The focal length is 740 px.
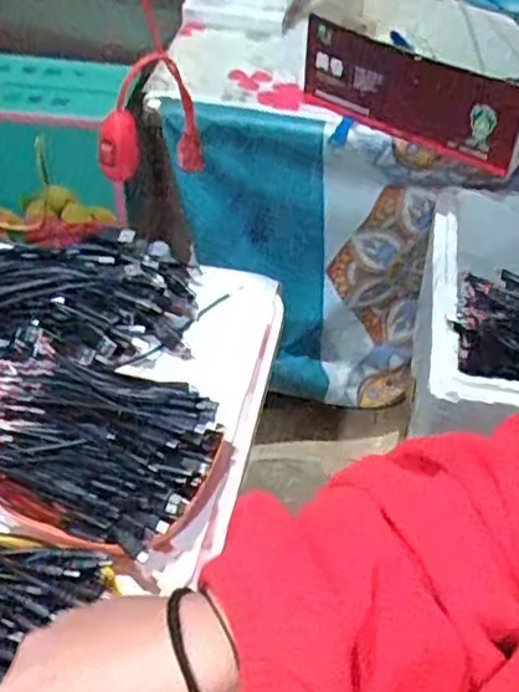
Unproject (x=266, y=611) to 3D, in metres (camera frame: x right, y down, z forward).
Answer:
(0.003, 0.113, 0.304)

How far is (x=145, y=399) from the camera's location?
1.645 feet

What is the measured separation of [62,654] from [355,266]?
759mm

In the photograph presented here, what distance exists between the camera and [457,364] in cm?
68.7

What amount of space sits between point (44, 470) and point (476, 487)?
10.67 inches

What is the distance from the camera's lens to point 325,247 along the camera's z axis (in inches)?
38.22

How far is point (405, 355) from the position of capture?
3.570 ft

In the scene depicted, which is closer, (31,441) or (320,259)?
(31,441)

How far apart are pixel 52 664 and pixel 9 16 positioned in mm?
1089

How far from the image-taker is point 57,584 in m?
0.409

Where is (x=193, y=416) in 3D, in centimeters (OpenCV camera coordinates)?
(-4.2, 4.7, 48.2)

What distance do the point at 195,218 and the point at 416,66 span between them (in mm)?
328

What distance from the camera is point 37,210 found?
3.517ft

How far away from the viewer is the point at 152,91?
855 millimetres

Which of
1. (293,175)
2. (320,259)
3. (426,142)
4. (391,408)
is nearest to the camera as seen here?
(426,142)

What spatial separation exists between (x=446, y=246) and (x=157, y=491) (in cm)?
46.8

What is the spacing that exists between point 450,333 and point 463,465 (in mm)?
376

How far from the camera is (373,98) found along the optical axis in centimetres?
82.3

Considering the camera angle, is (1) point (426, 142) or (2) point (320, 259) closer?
(1) point (426, 142)

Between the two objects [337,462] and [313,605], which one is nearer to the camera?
[313,605]

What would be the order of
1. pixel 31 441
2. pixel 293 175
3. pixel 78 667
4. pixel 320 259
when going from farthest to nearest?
pixel 320 259 → pixel 293 175 → pixel 31 441 → pixel 78 667

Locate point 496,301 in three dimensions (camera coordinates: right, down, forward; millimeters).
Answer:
(235, -43, 728)

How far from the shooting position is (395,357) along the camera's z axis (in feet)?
3.577
